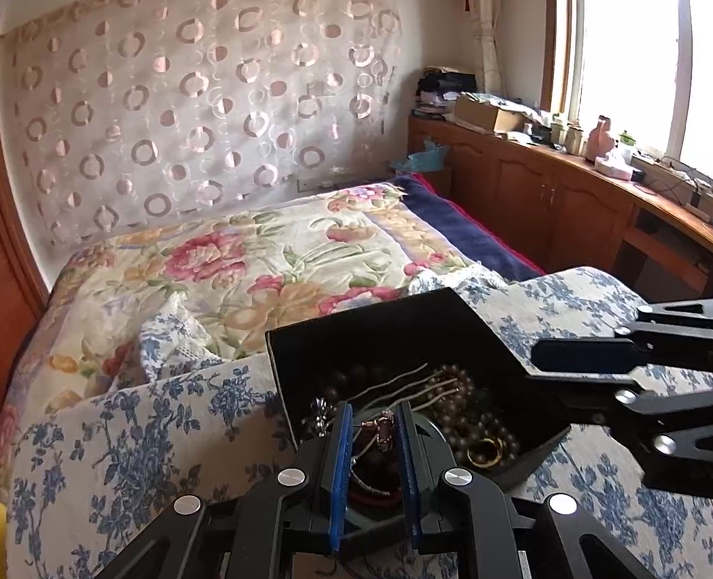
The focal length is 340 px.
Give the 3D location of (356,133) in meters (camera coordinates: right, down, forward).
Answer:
(-0.011, -0.955, 1.927)

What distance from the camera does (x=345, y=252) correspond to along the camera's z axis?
0.967 metres

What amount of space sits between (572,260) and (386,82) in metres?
1.477

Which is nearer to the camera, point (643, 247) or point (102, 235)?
point (643, 247)

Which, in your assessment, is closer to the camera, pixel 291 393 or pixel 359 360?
pixel 291 393

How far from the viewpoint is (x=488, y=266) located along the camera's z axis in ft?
2.974

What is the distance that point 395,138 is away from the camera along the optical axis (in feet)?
6.719

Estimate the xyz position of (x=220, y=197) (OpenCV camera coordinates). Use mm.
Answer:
(-792, -549, 1835)

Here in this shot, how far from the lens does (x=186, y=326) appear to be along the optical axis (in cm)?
68.6

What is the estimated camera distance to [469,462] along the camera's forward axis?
165 millimetres

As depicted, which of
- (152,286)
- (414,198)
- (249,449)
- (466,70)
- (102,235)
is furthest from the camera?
(466,70)

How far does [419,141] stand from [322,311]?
1.684 m

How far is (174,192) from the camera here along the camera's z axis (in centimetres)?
168.5

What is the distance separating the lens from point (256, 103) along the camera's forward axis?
1634 mm

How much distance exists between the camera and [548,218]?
51.66 inches

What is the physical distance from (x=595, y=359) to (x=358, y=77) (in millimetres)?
2063

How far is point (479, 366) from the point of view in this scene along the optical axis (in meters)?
0.204

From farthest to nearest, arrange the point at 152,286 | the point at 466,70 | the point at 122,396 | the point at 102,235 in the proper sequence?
the point at 466,70
the point at 102,235
the point at 152,286
the point at 122,396

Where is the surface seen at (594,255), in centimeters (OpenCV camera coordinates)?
(95.3, -16.6, 113.1)

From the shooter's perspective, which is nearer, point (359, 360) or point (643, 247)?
point (359, 360)

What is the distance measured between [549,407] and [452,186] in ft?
6.247

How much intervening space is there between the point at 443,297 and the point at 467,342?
0.034 metres

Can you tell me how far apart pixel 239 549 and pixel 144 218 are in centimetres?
207.0
